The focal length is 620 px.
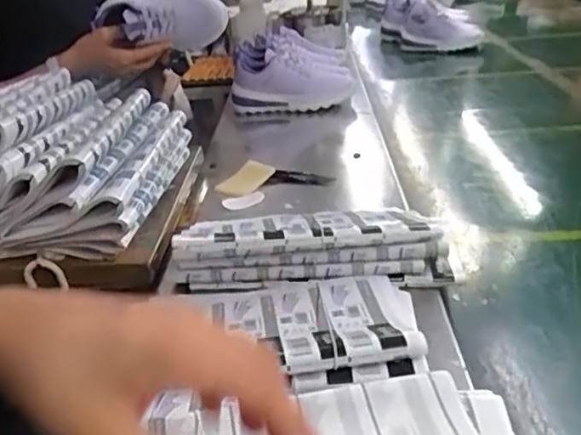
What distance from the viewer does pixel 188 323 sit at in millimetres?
276

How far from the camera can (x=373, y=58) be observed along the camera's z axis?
167.7 centimetres

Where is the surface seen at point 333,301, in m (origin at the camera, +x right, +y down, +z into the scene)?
(0.037, 0.073, 0.539)

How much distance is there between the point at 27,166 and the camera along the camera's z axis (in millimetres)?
557

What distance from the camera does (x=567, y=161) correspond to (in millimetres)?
940

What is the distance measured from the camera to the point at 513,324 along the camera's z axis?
55.9 cm

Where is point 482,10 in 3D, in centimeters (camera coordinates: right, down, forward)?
(71.1, -76.8, 234.0)

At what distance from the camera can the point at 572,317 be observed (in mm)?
575

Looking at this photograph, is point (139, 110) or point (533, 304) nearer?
point (533, 304)

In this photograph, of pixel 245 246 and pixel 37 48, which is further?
pixel 37 48

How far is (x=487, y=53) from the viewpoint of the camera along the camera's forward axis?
147.0cm

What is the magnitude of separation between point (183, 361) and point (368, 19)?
2.121 metres

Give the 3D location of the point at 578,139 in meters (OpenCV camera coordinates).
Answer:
(0.433, -0.117, 0.959)

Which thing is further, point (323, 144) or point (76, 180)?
point (323, 144)

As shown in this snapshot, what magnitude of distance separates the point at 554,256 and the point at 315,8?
95.5 centimetres

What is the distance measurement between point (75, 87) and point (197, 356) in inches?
22.28

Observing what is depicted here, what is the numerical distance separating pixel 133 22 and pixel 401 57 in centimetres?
84.8

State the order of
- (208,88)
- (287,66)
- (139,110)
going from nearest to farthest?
(139,110)
(287,66)
(208,88)

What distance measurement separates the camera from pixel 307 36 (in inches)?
51.89

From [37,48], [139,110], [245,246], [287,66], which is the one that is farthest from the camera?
[287,66]

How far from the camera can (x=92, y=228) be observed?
22.26 inches

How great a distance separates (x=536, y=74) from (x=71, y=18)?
2.997 ft

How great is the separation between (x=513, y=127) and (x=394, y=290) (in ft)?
2.024
